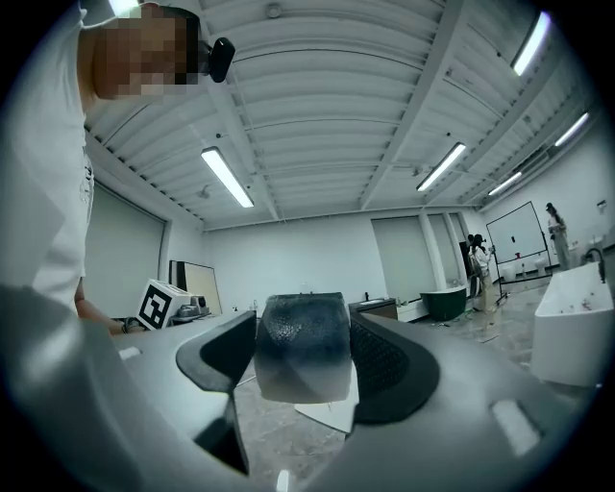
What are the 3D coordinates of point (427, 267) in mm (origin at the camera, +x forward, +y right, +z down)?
(3208, 3273, 666)

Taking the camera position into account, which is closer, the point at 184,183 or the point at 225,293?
the point at 184,183

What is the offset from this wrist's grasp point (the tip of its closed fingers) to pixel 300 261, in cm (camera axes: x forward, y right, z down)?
(307.3, -10.4, 36.6)

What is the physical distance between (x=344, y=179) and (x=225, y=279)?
3.352 m

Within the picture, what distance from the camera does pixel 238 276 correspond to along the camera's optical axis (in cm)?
313.2

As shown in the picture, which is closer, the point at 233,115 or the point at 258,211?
the point at 233,115

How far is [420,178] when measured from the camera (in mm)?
2453

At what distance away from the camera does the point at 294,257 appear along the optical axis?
3.211m

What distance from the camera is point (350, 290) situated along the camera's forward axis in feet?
9.726

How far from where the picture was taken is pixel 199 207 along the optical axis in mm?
2690

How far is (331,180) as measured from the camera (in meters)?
2.484

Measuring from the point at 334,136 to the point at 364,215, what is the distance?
2.221 meters

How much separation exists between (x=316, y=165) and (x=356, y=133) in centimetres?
74.2

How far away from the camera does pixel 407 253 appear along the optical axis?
10.965ft

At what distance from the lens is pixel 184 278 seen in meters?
2.216

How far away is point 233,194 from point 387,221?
144.02 inches

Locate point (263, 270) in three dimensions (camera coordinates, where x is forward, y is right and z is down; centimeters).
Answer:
(315.0, -92.9, 61.9)

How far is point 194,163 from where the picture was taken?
5.392 feet

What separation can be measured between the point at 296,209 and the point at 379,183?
6.089 feet

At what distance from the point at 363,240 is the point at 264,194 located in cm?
236.7

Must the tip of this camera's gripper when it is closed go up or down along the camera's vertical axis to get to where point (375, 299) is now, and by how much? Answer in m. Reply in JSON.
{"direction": "down", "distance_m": 1.164}

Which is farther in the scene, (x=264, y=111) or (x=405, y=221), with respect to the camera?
(x=405, y=221)

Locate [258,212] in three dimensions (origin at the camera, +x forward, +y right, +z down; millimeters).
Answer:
(3340, -1105, -717)

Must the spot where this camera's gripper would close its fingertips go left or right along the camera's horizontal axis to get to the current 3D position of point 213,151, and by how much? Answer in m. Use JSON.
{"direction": "left", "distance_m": 0.912}

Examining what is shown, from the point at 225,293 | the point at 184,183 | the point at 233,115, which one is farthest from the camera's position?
the point at 225,293

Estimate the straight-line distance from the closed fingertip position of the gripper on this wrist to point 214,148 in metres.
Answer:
1.724

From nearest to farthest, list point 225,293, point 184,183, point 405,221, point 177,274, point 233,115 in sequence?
point 233,115 < point 184,183 < point 177,274 < point 225,293 < point 405,221
